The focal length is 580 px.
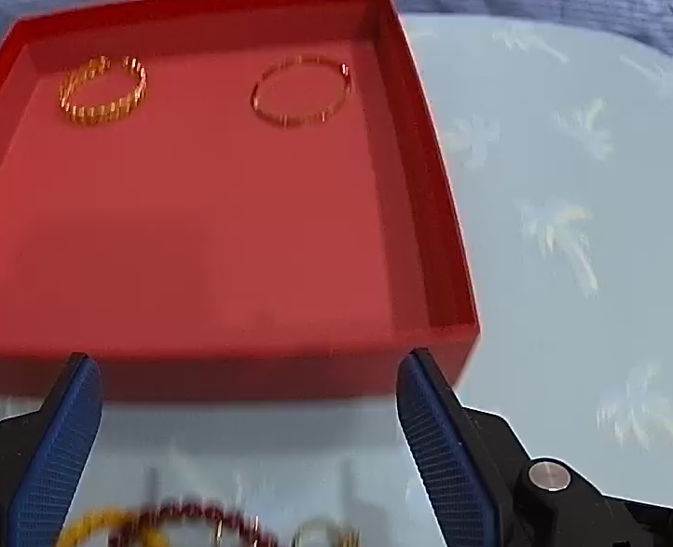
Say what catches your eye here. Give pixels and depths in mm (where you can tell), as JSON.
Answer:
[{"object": "red tray", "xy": [432, 191], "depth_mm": 239}, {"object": "thin gold bangle", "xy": [302, 93]}, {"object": "twisted gold bangle", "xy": [103, 90]}, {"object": "table", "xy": [666, 340], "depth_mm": 234}]

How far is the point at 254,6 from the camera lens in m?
0.32

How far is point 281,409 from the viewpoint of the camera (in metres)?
0.22

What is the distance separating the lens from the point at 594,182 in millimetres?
285

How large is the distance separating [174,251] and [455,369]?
14.0 cm

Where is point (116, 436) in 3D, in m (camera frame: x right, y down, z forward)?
(-0.086, 0.067, 0.214)

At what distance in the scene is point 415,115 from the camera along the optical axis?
26.4cm

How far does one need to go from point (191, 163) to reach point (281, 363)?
149mm

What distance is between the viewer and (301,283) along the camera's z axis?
0.830 ft

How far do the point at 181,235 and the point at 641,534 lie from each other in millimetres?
237

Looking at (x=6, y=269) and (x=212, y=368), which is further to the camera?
(x=6, y=269)

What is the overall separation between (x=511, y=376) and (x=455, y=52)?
8.49 inches

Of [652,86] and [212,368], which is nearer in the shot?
[212,368]

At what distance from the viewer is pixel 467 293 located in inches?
7.58

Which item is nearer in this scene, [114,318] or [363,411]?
[363,411]

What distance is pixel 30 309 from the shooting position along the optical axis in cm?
24.3

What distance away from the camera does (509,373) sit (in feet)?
0.75

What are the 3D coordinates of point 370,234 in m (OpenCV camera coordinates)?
(0.016, -0.018, 0.267)
